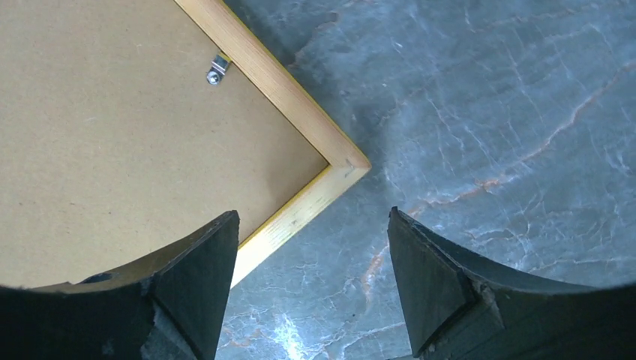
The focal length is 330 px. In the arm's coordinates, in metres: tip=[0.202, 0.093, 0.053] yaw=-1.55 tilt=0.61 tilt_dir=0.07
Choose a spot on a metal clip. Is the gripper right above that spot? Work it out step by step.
Metal clip: pixel (221, 61)
Where the gripper would land: (315, 196)
Offset right in the image ~ -0.049 m
Offset up in the image ~ 0.070 m
Image right, in the arm's axes = (cos(yaw), sin(yaw)) = (cos(-1.55), sin(-1.55)) = (0.021, -1.000)
Image up, in the arm's axes = (-sin(yaw), cos(yaw)) = (1.000, 0.021)
Move = offset right * image right + offset up * image up = -0.049 * (0.021, -1.000) + 0.070 * (1.000, 0.021) = (0.069, 0.050) m
New position = tip + move = (0.202, 0.093) + (0.069, 0.050) = (0.271, 0.143) m
Length of the move = sqrt(0.069**2 + 0.050**2) = 0.085 m
Lined up (within 0.02 m)? 0.085 >= 0.02, so no
